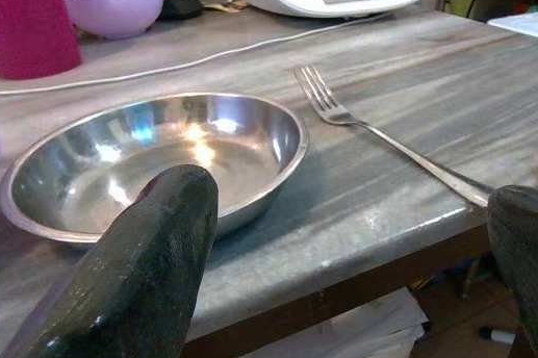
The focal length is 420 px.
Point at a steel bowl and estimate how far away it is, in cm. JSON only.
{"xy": [145, 162], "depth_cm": 27.1}
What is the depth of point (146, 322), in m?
0.063
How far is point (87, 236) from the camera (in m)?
0.182
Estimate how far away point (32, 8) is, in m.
0.416
